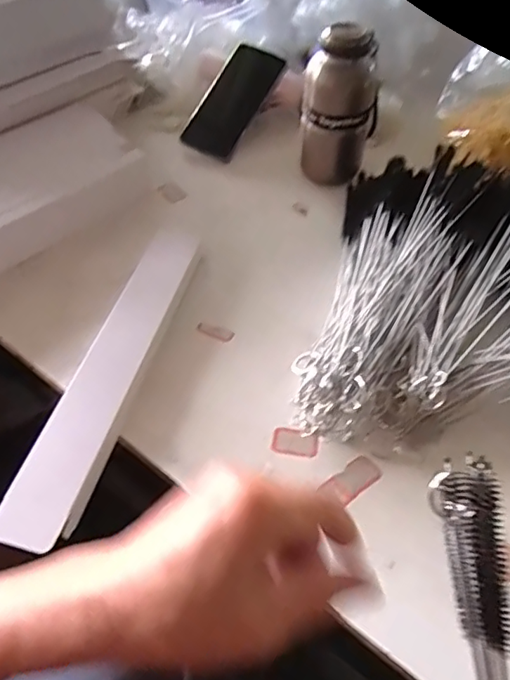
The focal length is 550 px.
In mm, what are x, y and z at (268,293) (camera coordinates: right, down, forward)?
(13, -46, 538)

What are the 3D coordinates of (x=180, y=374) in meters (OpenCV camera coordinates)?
(-0.067, 0.030, 0.487)

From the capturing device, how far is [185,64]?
28.69 inches

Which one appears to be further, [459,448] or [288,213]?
[288,213]

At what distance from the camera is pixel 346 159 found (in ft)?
2.064

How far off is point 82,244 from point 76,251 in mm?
10

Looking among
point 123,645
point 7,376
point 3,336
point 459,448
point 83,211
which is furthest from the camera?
point 7,376

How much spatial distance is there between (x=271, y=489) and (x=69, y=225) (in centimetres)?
42.9

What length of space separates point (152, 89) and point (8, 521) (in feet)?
1.909

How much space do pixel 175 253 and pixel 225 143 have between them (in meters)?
0.215

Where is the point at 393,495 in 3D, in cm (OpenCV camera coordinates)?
(10.6, 11.9, 41.9)

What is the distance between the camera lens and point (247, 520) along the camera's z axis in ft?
0.805

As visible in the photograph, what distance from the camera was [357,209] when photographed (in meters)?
0.575

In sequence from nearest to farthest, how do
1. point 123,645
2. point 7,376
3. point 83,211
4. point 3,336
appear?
point 123,645, point 3,336, point 83,211, point 7,376

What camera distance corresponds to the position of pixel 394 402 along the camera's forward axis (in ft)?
1.442

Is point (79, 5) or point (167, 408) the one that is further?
point (79, 5)

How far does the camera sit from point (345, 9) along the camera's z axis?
0.672 m

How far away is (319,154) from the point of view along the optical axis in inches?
24.69

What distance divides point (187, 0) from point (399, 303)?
551 millimetres

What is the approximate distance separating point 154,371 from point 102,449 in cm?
8.4

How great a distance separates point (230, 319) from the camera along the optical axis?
52.6 centimetres

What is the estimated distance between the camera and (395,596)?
378 mm

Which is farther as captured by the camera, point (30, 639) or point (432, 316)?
point (432, 316)
